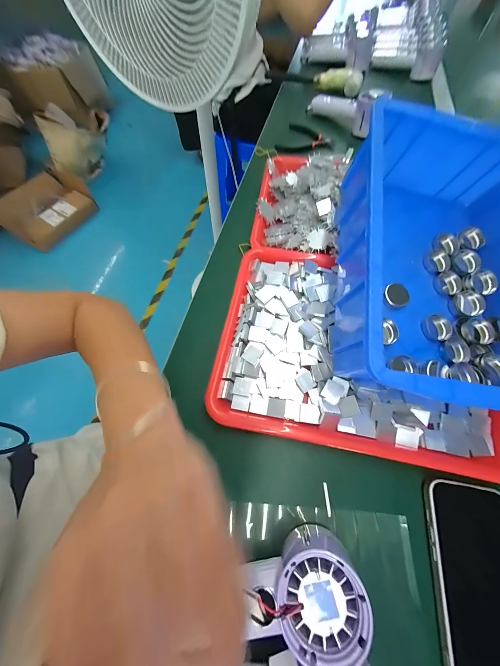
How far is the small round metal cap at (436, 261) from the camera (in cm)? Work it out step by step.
Edge pixels: (424, 261), (450, 261)
Actual size: about 3.4 cm
Size in the image = 450 - 424 = 26 px
Focal length: about 240 px
Distance = focal length * actual size / size in the image = 240 * 3.4 / 26 = 31.4 cm
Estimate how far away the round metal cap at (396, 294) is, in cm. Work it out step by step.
Edge pixels: (383, 295), (409, 296)
Actual size: about 3.0 cm
Size in the image = sqrt((409 - 383)^2 + (296 - 295)^2) = 26 px
Distance = focal length * actual size / size in the image = 240 * 3.0 / 26 = 27.7 cm
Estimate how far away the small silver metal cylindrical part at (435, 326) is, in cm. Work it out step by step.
Edge pixels: (421, 328), (453, 328)
Actual size: about 3.6 cm
Size in the image = 453 - 421 = 32 px
Distance = focal length * actual size / size in the image = 240 * 3.6 / 32 = 27.0 cm
